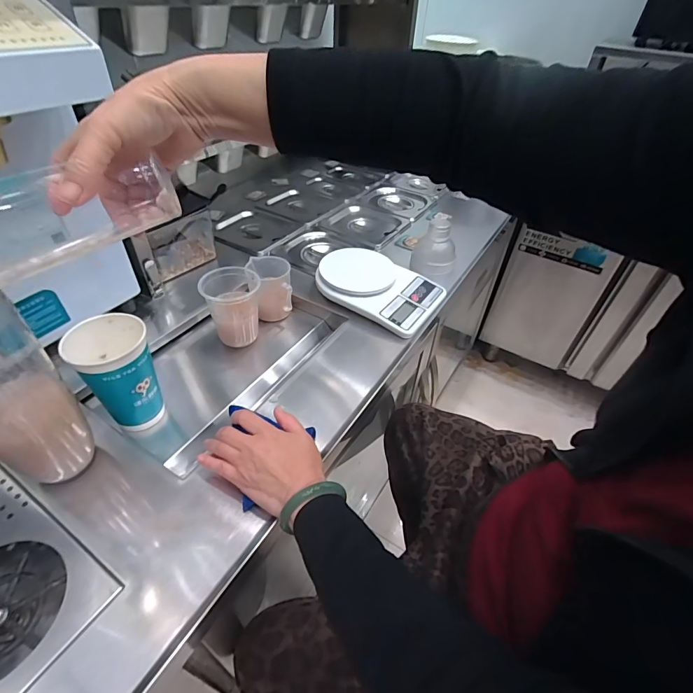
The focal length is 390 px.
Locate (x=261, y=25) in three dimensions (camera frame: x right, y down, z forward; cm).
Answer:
(-15.1, -57.1, 69.3)

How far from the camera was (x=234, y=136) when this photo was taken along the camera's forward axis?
0.304 m

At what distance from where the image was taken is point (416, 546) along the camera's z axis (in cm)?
50.9

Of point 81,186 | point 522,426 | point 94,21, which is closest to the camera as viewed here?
point 81,186

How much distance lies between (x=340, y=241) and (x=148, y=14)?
0.461m

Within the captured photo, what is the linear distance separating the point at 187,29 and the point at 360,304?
506 millimetres

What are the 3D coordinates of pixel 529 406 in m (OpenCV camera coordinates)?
(0.676, 0.221, 1.439)

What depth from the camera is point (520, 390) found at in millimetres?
1487

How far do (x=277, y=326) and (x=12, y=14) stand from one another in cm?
45.1

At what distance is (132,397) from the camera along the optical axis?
1.524ft

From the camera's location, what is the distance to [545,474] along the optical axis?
1.238ft

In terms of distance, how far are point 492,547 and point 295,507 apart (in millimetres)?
195

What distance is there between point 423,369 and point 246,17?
0.724m

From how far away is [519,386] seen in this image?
4.933ft

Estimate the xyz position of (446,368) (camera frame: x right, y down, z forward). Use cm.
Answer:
(38.8, 8.5, 150.6)

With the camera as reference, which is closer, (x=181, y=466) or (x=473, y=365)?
(x=181, y=466)

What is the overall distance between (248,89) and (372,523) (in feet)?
3.558

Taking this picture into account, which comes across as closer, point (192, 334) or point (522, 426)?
point (192, 334)

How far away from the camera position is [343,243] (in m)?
0.837

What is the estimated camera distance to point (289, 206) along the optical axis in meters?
0.932

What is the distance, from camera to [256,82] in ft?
0.915

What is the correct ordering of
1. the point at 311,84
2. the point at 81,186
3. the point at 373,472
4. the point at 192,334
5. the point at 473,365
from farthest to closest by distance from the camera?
the point at 473,365 > the point at 373,472 > the point at 192,334 > the point at 311,84 > the point at 81,186

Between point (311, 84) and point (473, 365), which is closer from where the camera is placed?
point (311, 84)
